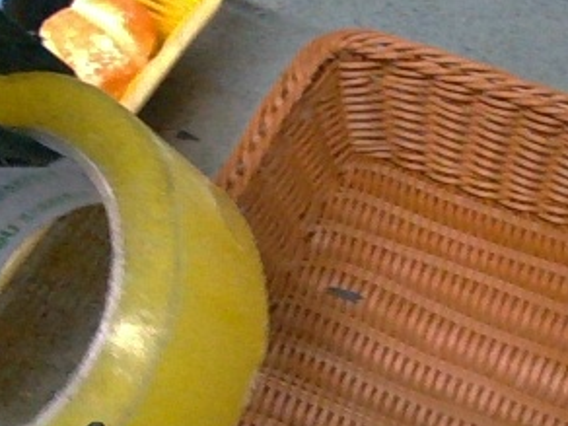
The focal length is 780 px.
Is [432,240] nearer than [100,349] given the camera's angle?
No

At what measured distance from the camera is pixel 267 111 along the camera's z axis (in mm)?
364

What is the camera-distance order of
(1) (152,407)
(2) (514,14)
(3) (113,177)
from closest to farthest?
1. (1) (152,407)
2. (3) (113,177)
3. (2) (514,14)

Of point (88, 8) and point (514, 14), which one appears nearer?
point (88, 8)

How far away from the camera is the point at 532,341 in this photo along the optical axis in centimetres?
35.3

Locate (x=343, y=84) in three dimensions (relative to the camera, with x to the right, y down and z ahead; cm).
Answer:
(3.0, -6.4, 39.3)

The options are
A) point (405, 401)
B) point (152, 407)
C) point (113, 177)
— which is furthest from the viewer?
point (405, 401)

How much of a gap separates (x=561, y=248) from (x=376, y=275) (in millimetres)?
97

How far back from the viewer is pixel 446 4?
503mm

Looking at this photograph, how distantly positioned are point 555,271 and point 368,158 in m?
0.114

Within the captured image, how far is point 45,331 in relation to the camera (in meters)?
0.372

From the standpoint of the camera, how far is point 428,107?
1.285 feet

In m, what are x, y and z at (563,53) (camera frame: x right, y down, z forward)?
(0.175, -0.100, 0.479)

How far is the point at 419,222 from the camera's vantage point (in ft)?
1.281

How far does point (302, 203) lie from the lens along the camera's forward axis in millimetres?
384

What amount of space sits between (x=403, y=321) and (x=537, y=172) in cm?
10.4

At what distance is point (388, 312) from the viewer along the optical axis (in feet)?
1.188

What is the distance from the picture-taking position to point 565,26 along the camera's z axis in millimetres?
495

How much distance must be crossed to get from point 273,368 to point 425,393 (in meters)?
0.069

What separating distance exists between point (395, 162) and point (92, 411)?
27.7 cm

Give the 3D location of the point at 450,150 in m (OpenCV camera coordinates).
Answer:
(0.086, -0.032, 0.397)

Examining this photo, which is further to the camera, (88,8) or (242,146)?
(88,8)

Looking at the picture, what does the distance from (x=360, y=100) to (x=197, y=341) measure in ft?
0.812
